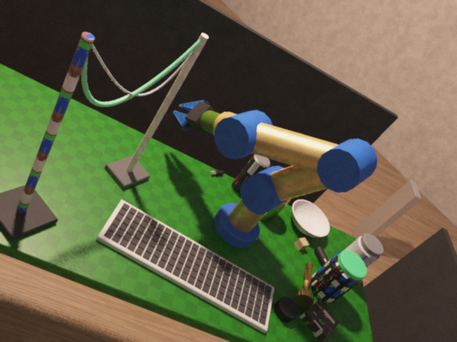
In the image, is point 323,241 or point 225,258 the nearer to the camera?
point 225,258

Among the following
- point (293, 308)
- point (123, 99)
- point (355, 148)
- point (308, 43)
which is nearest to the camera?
point (123, 99)

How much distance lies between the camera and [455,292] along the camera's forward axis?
130.4 cm

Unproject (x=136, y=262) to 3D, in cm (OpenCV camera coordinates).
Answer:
(-20.1, 20.0, 100.9)

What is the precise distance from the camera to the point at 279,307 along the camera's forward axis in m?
1.103

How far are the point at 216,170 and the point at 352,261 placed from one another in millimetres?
453

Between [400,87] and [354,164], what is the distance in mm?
3118

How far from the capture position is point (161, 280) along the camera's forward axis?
1.011 metres

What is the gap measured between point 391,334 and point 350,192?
6.271 ft

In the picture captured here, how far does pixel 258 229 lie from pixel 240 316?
0.266 meters

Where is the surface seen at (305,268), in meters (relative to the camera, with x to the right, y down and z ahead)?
(0.206, 0.262, 1.245)

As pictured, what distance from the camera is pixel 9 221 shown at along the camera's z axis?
2.966ft

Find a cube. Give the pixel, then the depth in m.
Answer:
[301,244], 1.305 m

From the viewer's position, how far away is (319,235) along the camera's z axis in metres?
1.376

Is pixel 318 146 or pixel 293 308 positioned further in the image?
pixel 293 308

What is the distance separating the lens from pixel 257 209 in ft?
3.643

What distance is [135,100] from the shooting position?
5.463 feet

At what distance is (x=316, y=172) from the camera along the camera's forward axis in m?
1.006

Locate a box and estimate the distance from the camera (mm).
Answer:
(319, 320), 1132 mm
